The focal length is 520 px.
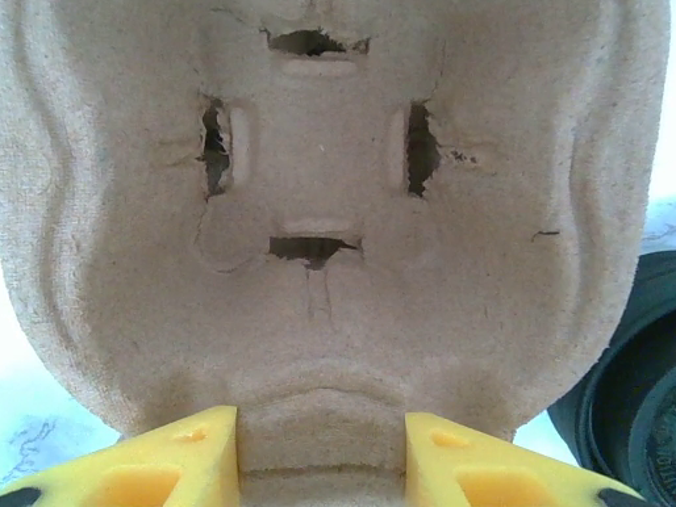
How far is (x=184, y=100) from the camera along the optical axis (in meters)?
0.118

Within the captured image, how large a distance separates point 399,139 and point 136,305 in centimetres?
7.9

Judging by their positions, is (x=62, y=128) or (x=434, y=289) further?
(x=434, y=289)

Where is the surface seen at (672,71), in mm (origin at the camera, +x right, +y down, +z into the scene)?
(113, -62, 176)

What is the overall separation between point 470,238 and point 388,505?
55 mm

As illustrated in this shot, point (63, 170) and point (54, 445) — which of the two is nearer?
point (63, 170)

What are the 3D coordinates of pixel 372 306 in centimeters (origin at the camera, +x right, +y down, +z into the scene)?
(0.7, 1.1, 11.1)

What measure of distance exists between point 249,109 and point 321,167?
24 mm

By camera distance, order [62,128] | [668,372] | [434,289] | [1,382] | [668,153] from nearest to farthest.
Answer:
[62,128]
[434,289]
[668,372]
[668,153]
[1,382]

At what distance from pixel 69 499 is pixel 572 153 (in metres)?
0.090

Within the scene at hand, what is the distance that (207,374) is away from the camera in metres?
0.096

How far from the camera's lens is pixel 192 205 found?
124mm

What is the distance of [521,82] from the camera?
0.316 ft

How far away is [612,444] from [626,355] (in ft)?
0.087

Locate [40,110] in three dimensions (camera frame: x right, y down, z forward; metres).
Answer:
(-0.045, -0.022, 0.076)

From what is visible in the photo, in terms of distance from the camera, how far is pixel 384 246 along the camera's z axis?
13.0 cm

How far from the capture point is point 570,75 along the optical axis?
0.284 ft

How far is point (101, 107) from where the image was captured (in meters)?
0.083

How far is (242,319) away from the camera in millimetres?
107

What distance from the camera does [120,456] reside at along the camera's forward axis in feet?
0.238

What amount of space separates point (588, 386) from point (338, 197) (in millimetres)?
97

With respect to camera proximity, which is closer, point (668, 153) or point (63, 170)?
point (63, 170)

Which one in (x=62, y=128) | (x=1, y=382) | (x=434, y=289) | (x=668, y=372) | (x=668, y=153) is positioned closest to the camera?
(x=62, y=128)
